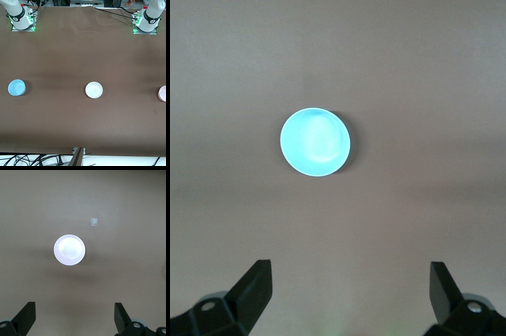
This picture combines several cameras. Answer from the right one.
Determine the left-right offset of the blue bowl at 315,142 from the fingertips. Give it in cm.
About 9.0 cm to the left.

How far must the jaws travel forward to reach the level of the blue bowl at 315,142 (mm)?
That'd be 358 mm.

